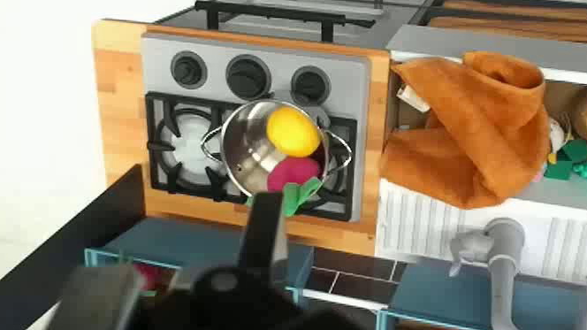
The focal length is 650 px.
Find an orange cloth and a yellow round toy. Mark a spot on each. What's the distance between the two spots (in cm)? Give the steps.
Orange cloth: pixel (476, 165), depth ≈ 72.3 cm
Yellow round toy: pixel (291, 130), depth ≈ 71.6 cm
Difference in the image plane ≈ 20.9 cm
Depth difference = 72.3 − 71.6 = 0.7 cm
Distance = √(difference in the image plane² + depth difference²) = √(20.9² + 0.7²) = 20.9 cm
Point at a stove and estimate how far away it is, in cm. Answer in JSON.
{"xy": [208, 74], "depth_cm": 80.1}
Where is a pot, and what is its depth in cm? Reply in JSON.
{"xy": [251, 157], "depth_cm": 77.4}
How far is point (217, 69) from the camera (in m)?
0.795
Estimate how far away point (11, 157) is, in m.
1.777
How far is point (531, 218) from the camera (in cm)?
77.8
